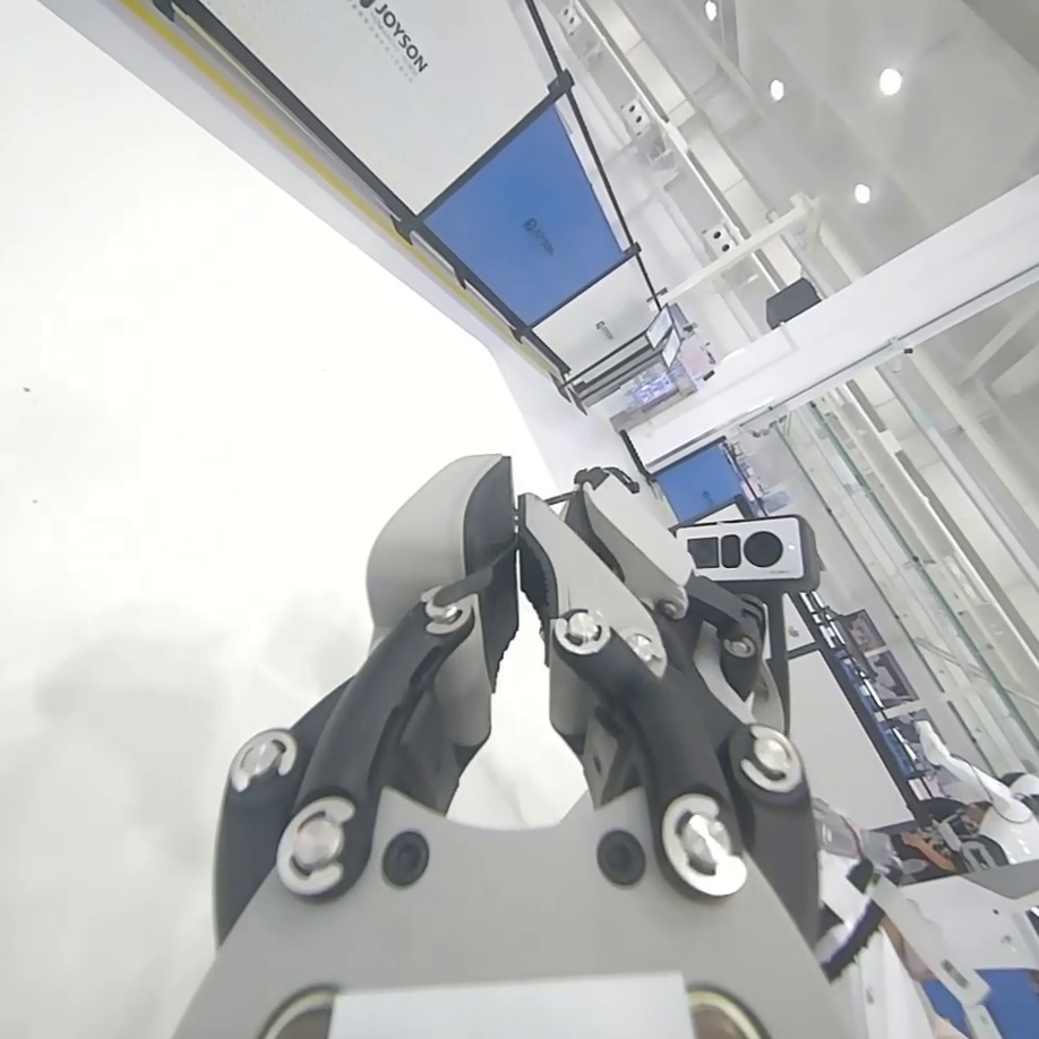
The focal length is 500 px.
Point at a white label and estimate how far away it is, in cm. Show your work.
Pixel: (590, 1015)
Edge pixels: (333, 1016), (689, 1016)
Span in the image = 689 - 333 = 356 px
True span: about 3.4 cm
Distance = focal length * true span / span in the image = 500 * 3.4 / 356 = 4.8 cm
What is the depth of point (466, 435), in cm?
54.1
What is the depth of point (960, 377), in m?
3.735
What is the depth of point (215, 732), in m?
0.197
